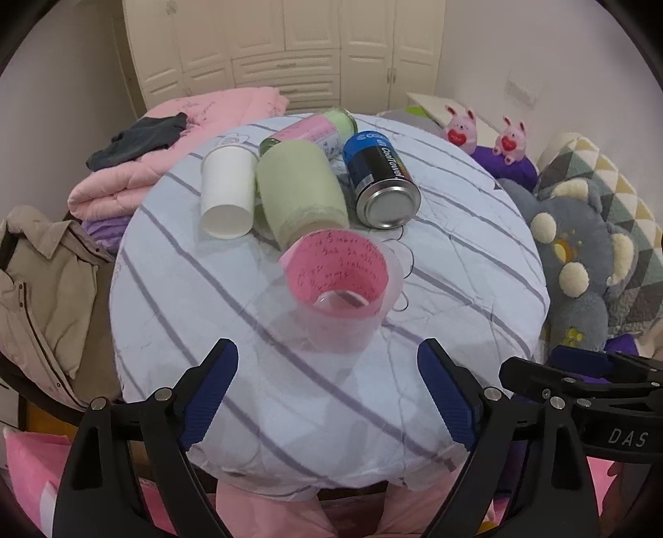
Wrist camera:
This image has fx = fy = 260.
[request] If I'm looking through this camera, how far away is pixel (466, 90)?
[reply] Estimated at 121.3 cm.
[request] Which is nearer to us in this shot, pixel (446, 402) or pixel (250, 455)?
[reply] Pixel (446, 402) is closest.
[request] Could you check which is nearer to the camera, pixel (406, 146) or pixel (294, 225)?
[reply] Looks like pixel (294, 225).
